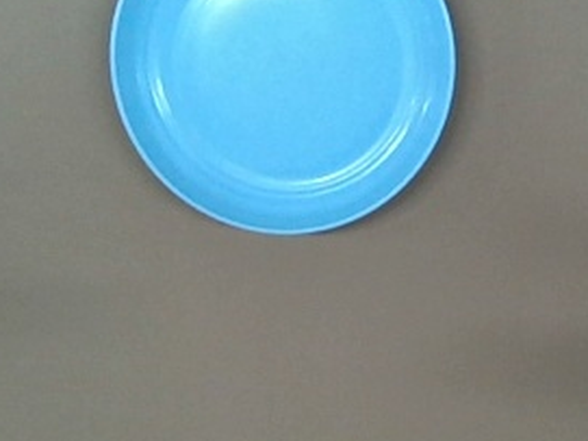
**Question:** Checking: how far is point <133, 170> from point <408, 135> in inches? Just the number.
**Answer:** 6.8

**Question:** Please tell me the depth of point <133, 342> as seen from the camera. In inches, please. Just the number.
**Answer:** 22.1

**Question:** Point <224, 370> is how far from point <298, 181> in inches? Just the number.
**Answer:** 5.4

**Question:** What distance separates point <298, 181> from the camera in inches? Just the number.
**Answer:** 20.3

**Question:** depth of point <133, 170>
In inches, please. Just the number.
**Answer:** 21.1

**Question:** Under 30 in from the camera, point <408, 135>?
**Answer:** Yes.

